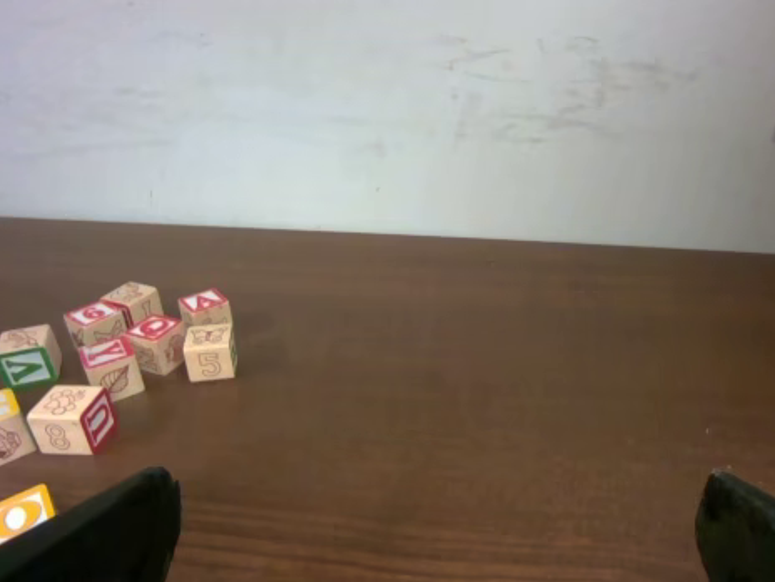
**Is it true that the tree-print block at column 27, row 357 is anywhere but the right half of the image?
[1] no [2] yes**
[2] yes

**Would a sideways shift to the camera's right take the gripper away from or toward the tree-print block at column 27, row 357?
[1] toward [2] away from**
[2] away from

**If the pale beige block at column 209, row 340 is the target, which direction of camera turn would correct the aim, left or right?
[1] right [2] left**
[2] left

